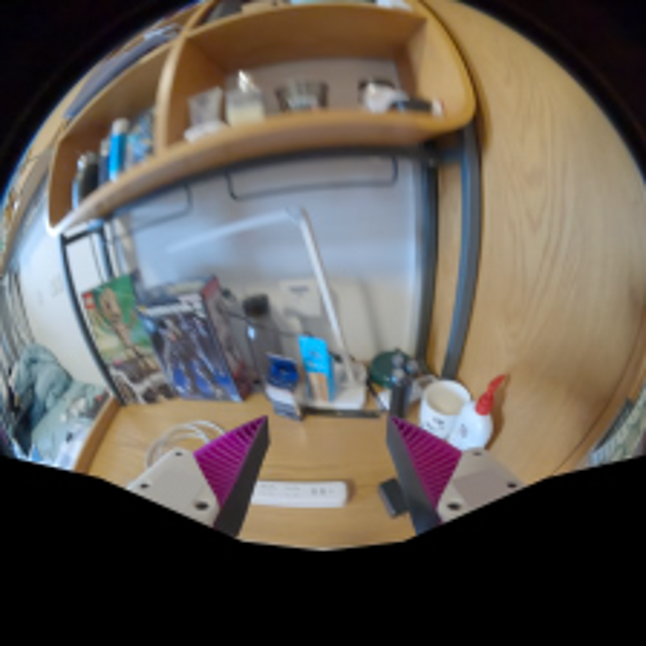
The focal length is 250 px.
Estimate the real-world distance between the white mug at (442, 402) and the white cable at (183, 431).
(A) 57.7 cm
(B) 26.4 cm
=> A
